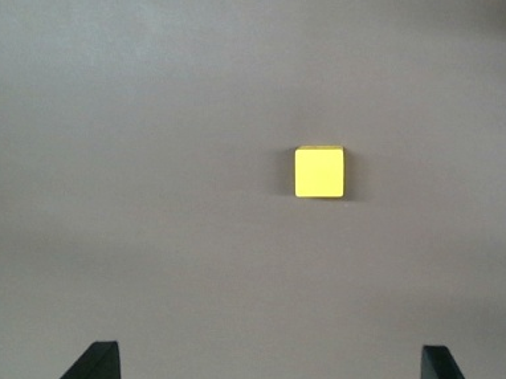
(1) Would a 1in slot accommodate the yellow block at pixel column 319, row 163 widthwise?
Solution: No.
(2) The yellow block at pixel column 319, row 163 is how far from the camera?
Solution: About 53.2cm.
